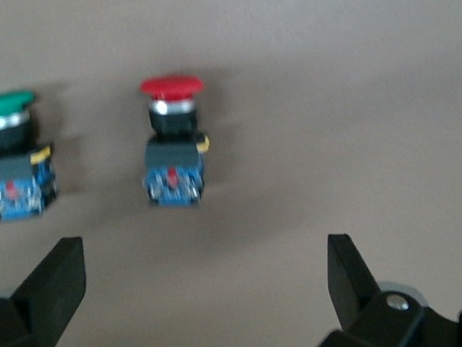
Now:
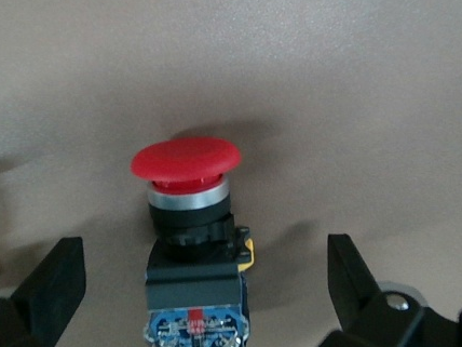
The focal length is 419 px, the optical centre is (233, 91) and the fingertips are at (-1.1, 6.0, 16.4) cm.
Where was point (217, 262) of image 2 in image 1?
[186, 143]
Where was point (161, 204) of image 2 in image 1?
[155, 109]
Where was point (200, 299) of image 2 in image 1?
[175, 164]
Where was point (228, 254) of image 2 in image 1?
[192, 139]
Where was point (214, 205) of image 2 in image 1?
[186, 113]
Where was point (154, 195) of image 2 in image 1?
[152, 104]
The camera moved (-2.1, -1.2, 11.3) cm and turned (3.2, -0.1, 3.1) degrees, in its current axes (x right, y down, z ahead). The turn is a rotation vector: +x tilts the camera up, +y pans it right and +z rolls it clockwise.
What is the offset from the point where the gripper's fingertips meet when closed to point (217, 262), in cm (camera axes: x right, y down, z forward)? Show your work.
In image 1: (186, 143)
Lens distortion: small
Without the rotation = (186, 143) rotated by (-3.2, 0.1, -3.1) degrees = (190, 169)
Disparity in y = 169 − 262 = -93 px
Pixels from centre = 169 − 91 = 78 px
Depth = (focal length × move down − pixels from centre × move ahead) / disparity = (419 × (-1.2) − 78 × 11.3) / (-93) = (-502.8 − 881.4) / (-93) = -1384.2 / (-93) = 14.9 cm
Right of the camera = (x − centre x) × depth / focal length = (217 − 233) × 14.9 / 419 = -0.6 cm
Down from the camera = (y − centre y) × depth / focal length = (262 − 91) × 14.9 / 419 = 6.1 cm
Offset = (right, down, depth) − fingertips = (-0.6, 6.1, 14.9) − (-1.1, 6.0, 16.4) = (0.5, 0.1, -1.5) cm
If I closed now, would that point be between the fingertips? yes
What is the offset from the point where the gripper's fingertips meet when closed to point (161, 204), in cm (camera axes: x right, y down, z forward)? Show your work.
In image 1: (155, 109)
Lens distortion: small
Without the rotation = (155, 109) rotated by (-3.2, 0.1, -3.1) degrees = (157, 137)
Disparity in y = 137 − 204 = -67 px
Pixels from centre = 137 − 91 = 46 px
Depth = (focal length × move down − pixels from centre × move ahead) / disparity = (419 × (-1.2) − 46 × 11.3) / (-67) = (-502.8 − 519.8) / (-67) = -1022.6 / (-67) = 15.3 cm
Right of the camera = (x − centre x) × depth / focal length = (161 − 233) × 15.3 / 419 = -2.6 cm
Down from the camera = (y − centre y) × depth / focal length = (204 − 91) × 15.3 / 419 = 4.1 cm
Offset = (right, down, depth) − fingertips = (-2.6, 4.1, 15.3) − (-1.1, 6.0, 16.4) = (-1.5, -1.9, -1.1) cm
If I closed now, would that point be between the fingertips? no
